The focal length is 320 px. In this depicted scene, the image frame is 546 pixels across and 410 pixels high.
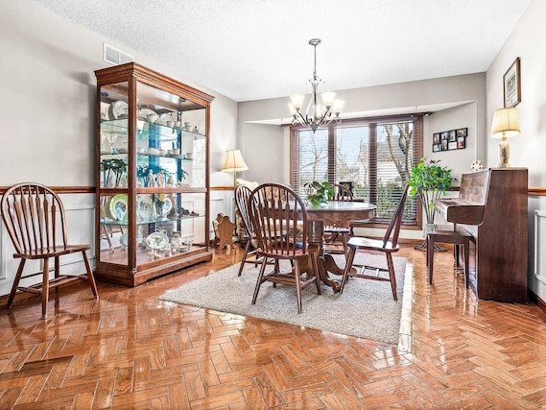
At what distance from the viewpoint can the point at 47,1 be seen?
2.78m

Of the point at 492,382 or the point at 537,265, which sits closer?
the point at 492,382

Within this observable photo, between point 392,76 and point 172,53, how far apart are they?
9.88ft

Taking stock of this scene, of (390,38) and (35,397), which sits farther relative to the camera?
(390,38)

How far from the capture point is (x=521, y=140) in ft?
9.77

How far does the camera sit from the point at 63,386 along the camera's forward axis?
1.47 meters

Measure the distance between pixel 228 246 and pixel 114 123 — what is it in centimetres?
229

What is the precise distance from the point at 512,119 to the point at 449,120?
2.22m

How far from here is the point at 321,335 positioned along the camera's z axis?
1.96 m

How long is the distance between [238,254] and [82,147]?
2.25m

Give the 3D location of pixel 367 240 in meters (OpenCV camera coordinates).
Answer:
(0.87, 0.33, 2.89)

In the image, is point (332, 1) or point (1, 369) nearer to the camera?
point (1, 369)

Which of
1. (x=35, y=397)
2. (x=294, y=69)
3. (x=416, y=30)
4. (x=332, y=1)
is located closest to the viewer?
(x=35, y=397)

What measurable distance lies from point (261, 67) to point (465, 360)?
391 centimetres

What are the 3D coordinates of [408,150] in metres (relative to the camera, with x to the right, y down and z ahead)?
(2.30, -0.93, 5.35)

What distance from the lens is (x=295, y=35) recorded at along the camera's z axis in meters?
3.31

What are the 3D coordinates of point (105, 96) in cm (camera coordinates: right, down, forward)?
(-169, -109, 324)

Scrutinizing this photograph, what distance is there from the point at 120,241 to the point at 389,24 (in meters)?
3.39

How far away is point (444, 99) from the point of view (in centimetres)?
453

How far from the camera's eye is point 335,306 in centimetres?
241

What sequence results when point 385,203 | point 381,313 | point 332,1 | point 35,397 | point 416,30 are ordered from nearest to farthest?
point 35,397 → point 381,313 → point 332,1 → point 416,30 → point 385,203

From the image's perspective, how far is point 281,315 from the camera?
2.27 metres

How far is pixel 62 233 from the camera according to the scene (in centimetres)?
279
